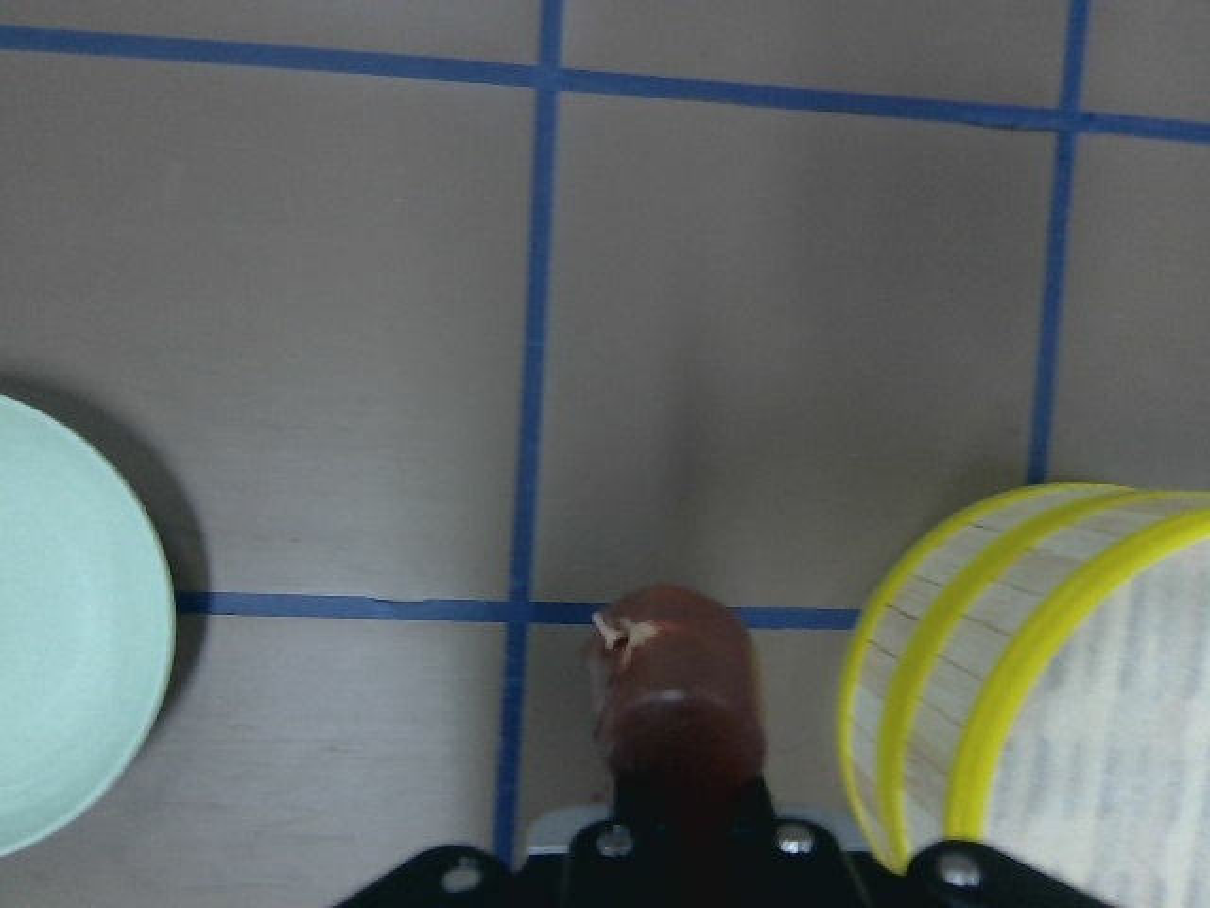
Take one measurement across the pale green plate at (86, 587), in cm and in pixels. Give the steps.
Real span ≈ 15.1 cm
Edges: (86, 443), (86, 808)
Span in the image = 808 - 443 = 365 px
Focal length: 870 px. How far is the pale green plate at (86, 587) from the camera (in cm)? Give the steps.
Distance from the camera = focal length · real span / span in the image = 870 · 15.1 / 365 = 36.0 cm
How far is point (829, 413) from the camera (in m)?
0.409
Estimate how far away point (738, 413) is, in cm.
40.6
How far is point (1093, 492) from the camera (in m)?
0.368
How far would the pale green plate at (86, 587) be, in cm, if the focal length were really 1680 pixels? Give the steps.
Distance from the camera = focal length · real span / span in the image = 1680 · 15.1 / 365 = 69.5 cm
